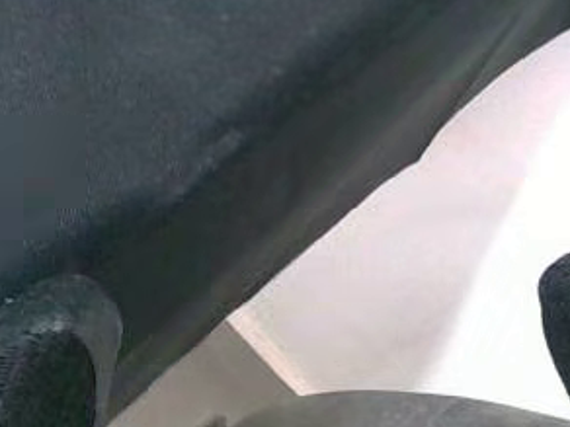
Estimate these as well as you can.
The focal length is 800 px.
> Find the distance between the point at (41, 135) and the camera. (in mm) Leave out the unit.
140
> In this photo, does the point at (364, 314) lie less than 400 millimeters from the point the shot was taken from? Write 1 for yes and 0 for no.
0
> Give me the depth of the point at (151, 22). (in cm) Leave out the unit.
16.3
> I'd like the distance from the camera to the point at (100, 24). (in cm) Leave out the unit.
15.8
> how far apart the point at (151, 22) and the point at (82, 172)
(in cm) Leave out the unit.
4.1
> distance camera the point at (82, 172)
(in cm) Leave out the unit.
13.8
